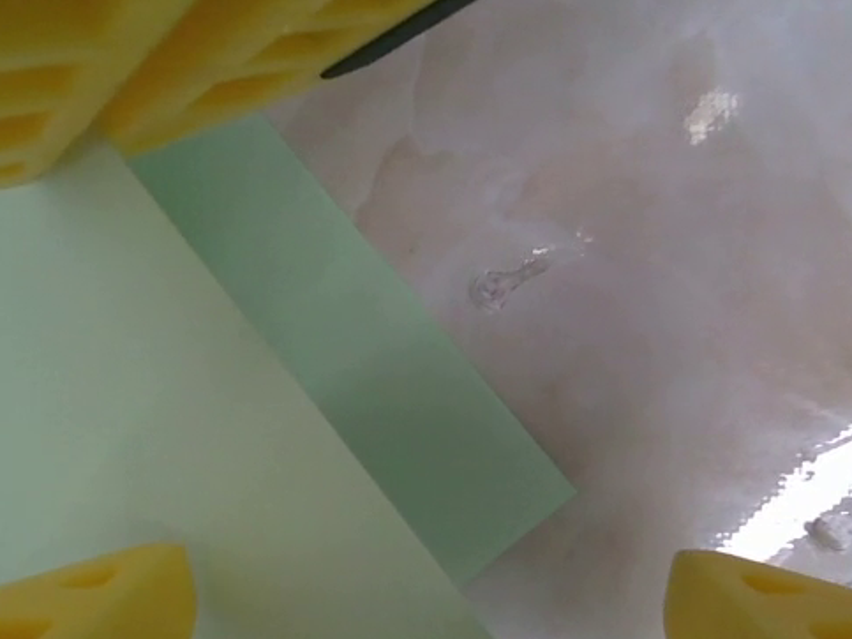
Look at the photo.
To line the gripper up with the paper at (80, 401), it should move 51 mm left and 18 mm up.
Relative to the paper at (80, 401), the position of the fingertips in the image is lower.
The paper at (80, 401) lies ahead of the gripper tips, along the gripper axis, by 17 mm.
